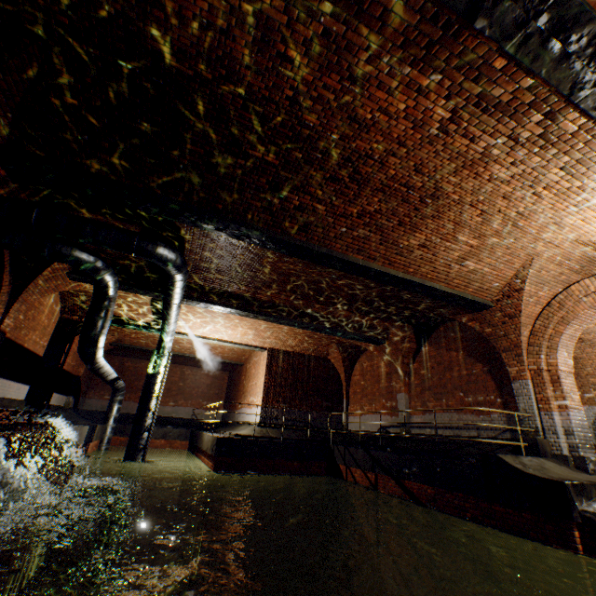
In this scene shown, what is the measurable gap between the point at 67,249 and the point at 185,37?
18.7 feet

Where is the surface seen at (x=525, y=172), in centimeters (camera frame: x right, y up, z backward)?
(385, 212, -504)

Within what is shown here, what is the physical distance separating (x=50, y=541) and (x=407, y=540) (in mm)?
11997

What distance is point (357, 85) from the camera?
4.00 meters

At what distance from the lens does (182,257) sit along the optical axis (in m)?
8.05

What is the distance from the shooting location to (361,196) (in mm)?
5930

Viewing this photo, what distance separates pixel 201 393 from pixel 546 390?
21.3m

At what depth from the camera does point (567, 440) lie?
762cm

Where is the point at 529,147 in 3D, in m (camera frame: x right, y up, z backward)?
(3.53, 2.29, -4.54)

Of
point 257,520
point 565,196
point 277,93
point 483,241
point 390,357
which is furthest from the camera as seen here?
point 390,357

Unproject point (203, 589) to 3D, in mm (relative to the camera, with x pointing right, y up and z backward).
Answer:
(-3070, -9453, -9680)

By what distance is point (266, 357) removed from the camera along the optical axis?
52.2 feet

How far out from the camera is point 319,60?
3771mm

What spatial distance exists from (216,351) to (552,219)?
1732 cm

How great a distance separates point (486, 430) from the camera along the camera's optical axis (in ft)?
31.0

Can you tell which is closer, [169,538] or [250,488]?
[250,488]

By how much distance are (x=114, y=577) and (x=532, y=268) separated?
17434 mm

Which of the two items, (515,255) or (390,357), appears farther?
(390,357)

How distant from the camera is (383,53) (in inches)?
140

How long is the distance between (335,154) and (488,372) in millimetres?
8865

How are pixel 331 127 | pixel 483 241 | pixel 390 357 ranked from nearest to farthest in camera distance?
pixel 331 127, pixel 483 241, pixel 390 357

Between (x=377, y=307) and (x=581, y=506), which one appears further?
(x=377, y=307)

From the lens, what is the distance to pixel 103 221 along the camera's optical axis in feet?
24.0
